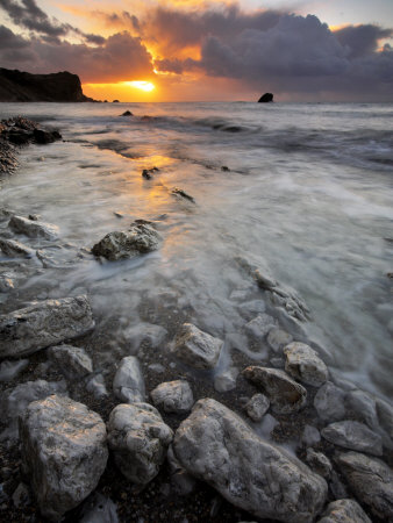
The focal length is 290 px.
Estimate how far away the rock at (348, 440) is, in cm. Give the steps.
Endpoints: (322, 429), (382, 443)
Physical size: about 31.1 cm
Size in the image = sqrt((382 - 322)^2 + (443 - 429)^2) = 62 px
Distance = focal length * physical size / size in the image = 290 * 31.1 / 62 = 145.5 cm
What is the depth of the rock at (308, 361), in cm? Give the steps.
Endpoints: (284, 347), (325, 382)
Physical size: about 32.9 cm
Size in the image = sqrt((325 - 284)^2 + (382 - 347)^2) = 54 px
Distance = focal length * physical size / size in the image = 290 * 32.9 / 54 = 176.7 cm
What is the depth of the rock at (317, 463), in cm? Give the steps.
Endpoints: (306, 453), (331, 471)
Physical size: about 14.5 cm
Size in the image = sqrt((331 - 306)^2 + (471 - 453)^2) = 31 px
Distance = focal length * physical size / size in the image = 290 * 14.5 / 31 = 135.6 cm
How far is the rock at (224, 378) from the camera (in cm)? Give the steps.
Endpoints: (213, 380), (236, 380)
Physical size: about 13.5 cm
Size in the image = 236 - 213 = 23 px
Distance = focal length * physical size / size in the image = 290 * 13.5 / 23 = 170.2 cm
